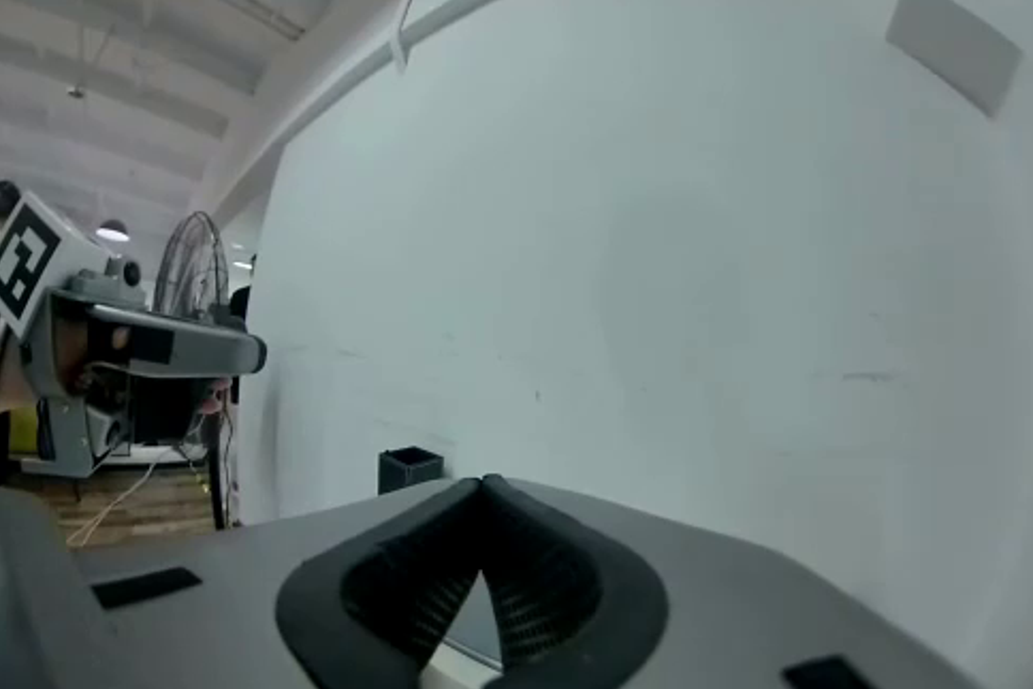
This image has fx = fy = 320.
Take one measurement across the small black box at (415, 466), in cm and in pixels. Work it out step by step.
Actual span: about 12.5 cm
Edges: (379, 473), (445, 462)
Span in pixels = sqrt((445 - 379)^2 + (473 - 462)^2) = 67 px
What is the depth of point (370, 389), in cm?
79.0
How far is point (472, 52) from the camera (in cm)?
79.3
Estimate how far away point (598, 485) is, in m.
0.45
